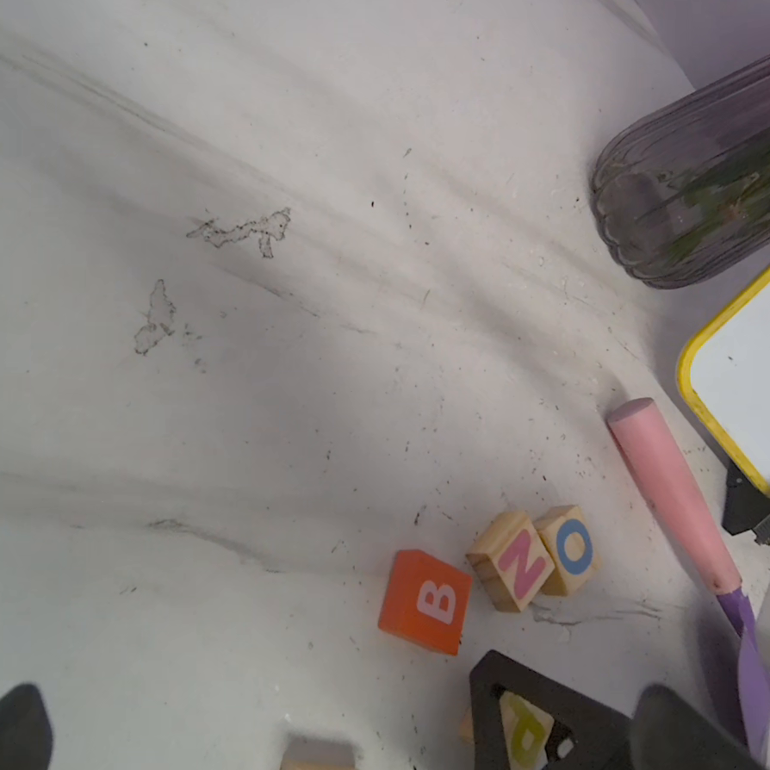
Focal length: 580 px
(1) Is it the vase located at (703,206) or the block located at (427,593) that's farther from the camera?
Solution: The vase
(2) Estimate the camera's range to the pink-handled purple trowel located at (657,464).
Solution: About 31 cm
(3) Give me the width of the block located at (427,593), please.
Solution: About 3 cm
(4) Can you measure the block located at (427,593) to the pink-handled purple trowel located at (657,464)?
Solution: About 16 cm
